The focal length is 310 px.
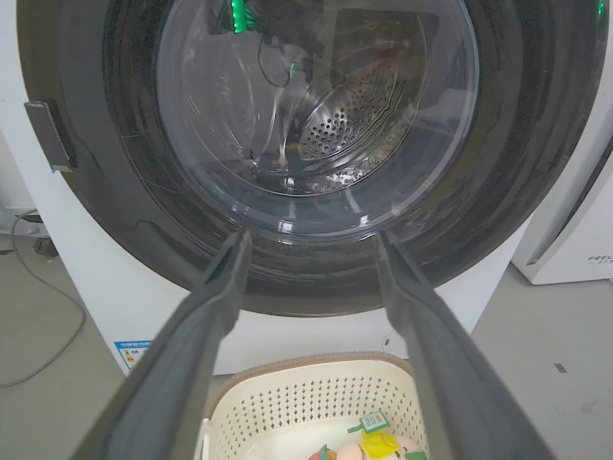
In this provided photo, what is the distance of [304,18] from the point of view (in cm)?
27.7

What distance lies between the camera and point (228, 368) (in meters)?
0.534

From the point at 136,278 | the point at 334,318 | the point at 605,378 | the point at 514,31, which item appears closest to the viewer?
the point at 514,31

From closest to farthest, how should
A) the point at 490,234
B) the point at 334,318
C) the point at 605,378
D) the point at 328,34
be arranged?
the point at 328,34 → the point at 490,234 → the point at 334,318 → the point at 605,378

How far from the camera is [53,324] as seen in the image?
672 millimetres

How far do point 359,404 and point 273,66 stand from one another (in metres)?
0.492

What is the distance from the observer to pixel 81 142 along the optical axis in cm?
27.1

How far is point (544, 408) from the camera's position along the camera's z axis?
0.532 m

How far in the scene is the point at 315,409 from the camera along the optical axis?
494 millimetres

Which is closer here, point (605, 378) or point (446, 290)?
point (446, 290)

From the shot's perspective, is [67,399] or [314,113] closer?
[314,113]

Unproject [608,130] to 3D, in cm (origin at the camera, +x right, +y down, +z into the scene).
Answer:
(58.0, -19.2, 54.6)

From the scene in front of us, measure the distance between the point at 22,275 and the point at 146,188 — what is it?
0.761 meters

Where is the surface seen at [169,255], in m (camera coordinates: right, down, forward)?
(-0.148, 0.027, 0.341)

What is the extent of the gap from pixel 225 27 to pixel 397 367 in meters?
0.457

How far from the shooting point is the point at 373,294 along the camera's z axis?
0.382m

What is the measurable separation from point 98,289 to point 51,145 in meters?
0.215

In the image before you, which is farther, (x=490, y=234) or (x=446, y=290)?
(x=446, y=290)

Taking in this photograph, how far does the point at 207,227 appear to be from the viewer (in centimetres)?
34.5

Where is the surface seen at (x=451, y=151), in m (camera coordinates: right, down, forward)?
(0.157, -0.085, 0.328)

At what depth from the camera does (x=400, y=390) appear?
44.5cm

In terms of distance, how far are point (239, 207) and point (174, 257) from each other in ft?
0.292

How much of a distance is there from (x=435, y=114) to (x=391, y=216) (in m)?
0.123
